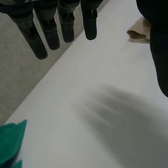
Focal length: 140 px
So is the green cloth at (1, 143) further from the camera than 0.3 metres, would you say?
yes
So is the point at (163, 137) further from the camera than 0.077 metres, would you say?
yes
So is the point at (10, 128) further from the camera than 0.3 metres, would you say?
yes
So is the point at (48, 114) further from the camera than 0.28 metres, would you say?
yes
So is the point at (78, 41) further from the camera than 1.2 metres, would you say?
no
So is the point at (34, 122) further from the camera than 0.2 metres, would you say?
yes
